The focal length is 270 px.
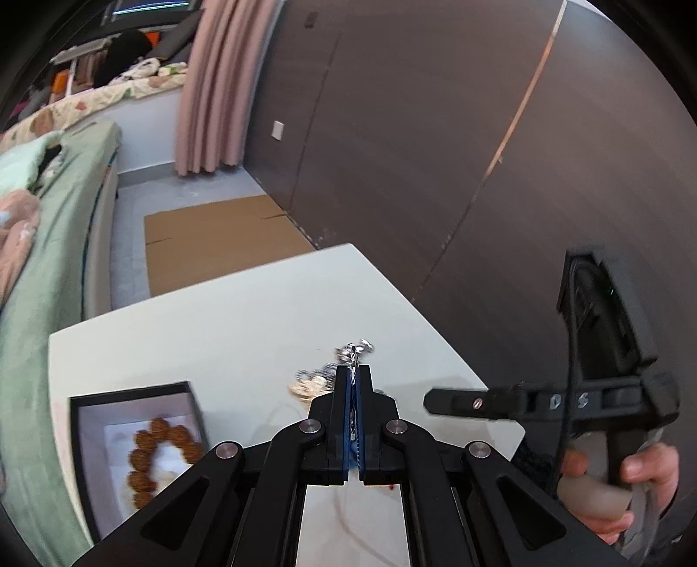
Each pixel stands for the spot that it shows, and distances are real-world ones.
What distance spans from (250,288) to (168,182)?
1447 mm

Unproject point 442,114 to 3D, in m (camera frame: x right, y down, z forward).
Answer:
(0.234, -0.477, 0.530)

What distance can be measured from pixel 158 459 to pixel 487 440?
1.033 ft

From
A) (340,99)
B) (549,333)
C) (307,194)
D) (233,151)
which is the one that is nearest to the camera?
(549,333)

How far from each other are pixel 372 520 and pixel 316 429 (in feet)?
0.54

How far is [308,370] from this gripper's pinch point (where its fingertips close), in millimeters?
129

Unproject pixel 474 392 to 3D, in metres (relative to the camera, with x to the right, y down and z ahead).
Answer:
(0.072, 0.052, 0.138)

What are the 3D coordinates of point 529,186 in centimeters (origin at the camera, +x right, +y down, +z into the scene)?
(38.6, -25.1, 44.4)

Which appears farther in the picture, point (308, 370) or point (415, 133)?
point (415, 133)

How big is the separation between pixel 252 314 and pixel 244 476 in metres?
0.23

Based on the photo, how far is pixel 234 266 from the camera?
0.92 m

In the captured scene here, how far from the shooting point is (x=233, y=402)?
20.4 centimetres

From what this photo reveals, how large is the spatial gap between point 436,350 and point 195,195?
4.594ft

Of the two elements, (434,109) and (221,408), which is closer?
(221,408)

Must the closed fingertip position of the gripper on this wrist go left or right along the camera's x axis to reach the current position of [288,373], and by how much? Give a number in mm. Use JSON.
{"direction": "left", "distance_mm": 58}

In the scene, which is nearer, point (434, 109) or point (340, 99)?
point (434, 109)

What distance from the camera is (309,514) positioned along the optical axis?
0.16 m

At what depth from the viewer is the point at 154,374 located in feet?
0.62

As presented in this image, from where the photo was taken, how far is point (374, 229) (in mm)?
834

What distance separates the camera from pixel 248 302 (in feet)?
0.92

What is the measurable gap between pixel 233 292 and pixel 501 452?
350mm

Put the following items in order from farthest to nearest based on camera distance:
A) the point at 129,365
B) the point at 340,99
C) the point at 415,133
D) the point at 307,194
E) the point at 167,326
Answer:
the point at 307,194 > the point at 340,99 > the point at 415,133 > the point at 167,326 > the point at 129,365

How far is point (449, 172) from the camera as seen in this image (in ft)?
1.91

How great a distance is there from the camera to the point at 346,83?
2.303ft

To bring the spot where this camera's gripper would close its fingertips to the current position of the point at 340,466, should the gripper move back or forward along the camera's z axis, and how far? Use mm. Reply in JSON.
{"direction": "back", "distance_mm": 64}

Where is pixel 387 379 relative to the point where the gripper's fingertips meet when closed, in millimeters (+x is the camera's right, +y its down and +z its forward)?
(38, 43, 136)

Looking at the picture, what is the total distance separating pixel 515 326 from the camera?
56.7 centimetres
